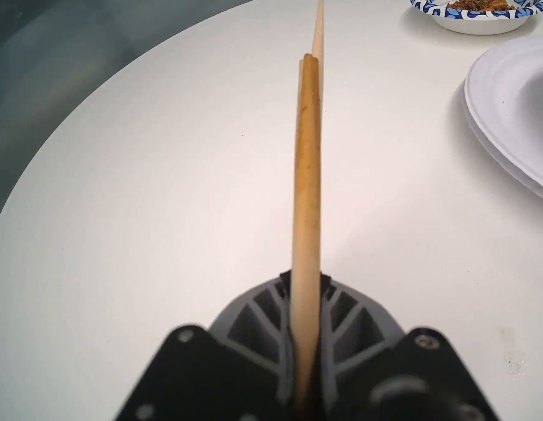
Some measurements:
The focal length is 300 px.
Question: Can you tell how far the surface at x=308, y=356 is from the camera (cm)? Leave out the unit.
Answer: 8.9

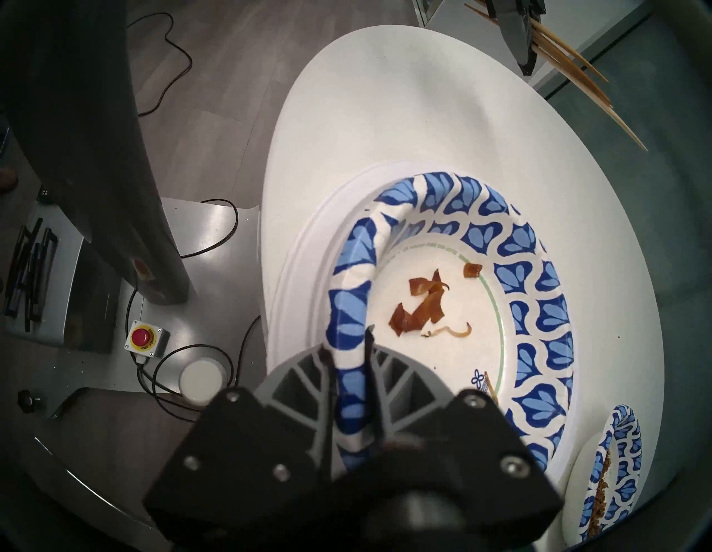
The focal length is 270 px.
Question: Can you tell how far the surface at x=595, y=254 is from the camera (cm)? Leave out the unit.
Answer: 35.9

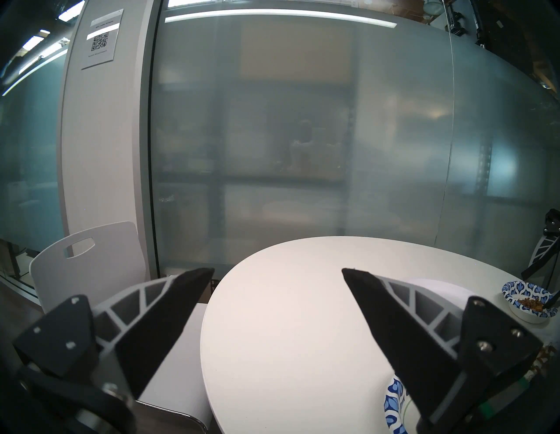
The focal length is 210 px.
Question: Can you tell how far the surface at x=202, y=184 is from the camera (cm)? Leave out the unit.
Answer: 92.4

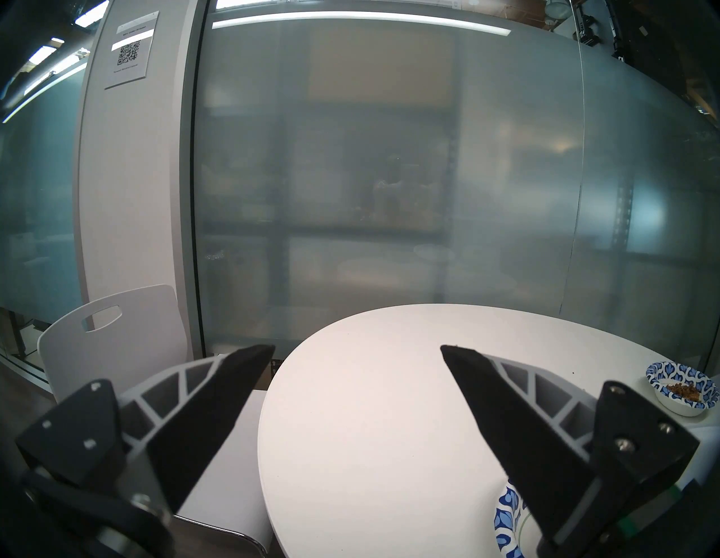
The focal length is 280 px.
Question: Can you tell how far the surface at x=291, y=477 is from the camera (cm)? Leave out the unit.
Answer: 26.7

